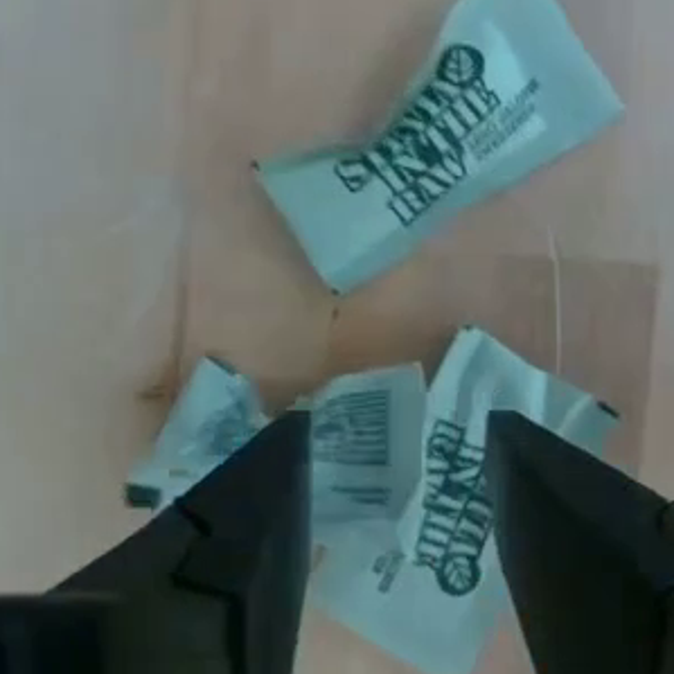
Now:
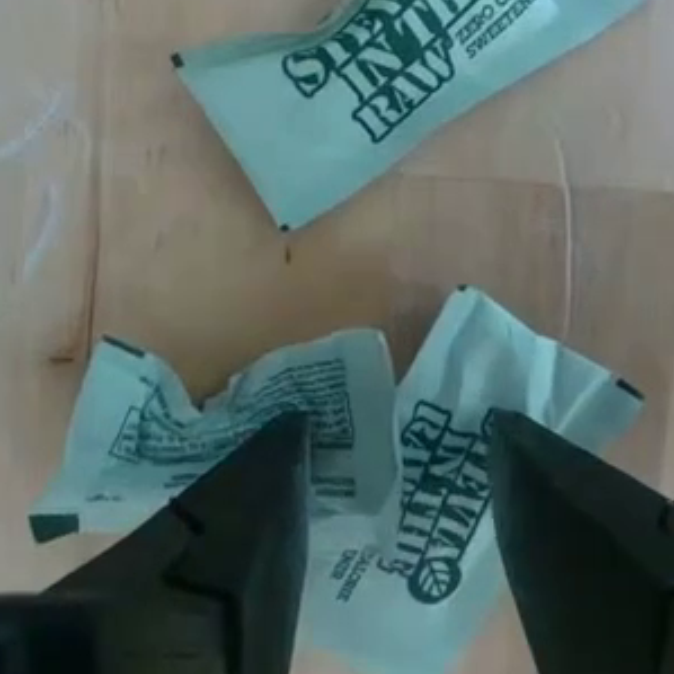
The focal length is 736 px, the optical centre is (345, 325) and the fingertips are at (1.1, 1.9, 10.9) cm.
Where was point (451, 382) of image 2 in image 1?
[464, 404]
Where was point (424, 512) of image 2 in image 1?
[448, 513]
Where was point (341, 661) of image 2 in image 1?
[379, 648]
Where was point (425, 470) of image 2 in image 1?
[445, 477]
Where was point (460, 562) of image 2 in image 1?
[479, 559]
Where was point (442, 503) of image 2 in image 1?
[464, 507]
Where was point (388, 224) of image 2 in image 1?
[415, 289]
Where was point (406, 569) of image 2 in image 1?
[434, 562]
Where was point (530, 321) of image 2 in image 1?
[526, 356]
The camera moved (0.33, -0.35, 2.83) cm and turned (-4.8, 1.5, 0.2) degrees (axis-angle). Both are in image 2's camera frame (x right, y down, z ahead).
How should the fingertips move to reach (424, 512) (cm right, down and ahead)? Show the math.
Same point in image 1: (448, 513)
Lens distortion: small
With the camera's turn undone = (448, 513) rotated by (4.8, -1.5, -0.2) degrees = (427, 448)
Shift in y = 448 − 512 = -64 px
Pixels from centre = 448 − 325 = 123 px
Depth = (focal length × move down − pixels from centre × move ahead) ÷ shift = (736 × (-0.35) − 123 × 2.83) ÷ (-64) = (-257.6 − 348.09) ÷ (-64) = -605.69 ÷ (-64) = 9.5 cm
Right of the camera = (x − centre x) × depth ÷ focal length = (424 − 345) × 9.5 ÷ 736 = 1.0 cm
Down from the camera = (y − centre y) × depth ÷ focal length = (512 − 325) × 9.5 ÷ 736 = 2.4 cm
From the fingertips = (right, down, depth) − fingertips = (1.0, 2.4, 9.5) − (1.1, 1.9, 10.9) = (-0.1, 0.5, -1.4) cm
Is that point where the fingertips would close? yes
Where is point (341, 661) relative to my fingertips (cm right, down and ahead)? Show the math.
Same point in image 1: (379, 648)
Lens distortion: small
With the camera's turn undone = (379, 648) rotated by (4.8, -1.5, -0.2) degrees = (360, 577)
Shift in y = 577 − 661 = -84 px
Pixels from centre = 577 − 325 = 252 px
Depth = (focal length × move down − pixels from centre × move ahead) ÷ shift = (736 × (-0.35) − 252 × 2.83) ÷ (-84) = (-257.6 − 713.16) ÷ (-84) = -970.76 ÷ (-84) = 11.6 cm
Right of the camera = (x − centre x) × depth ÷ focal length = (341 − 345) × 11.6 ÷ 736 = -0.1 cm
Down from the camera = (y − centre y) × depth ÷ focal length = (661 − 325) × 11.6 ÷ 736 = 5.3 cm
From the fingertips = (right, down, depth) − fingertips = (-0.1, 5.3, 11.6) − (1.1, 1.9, 10.9) = (-1.2, 3.4, 0.7) cm
Is that point where the fingertips would close? no
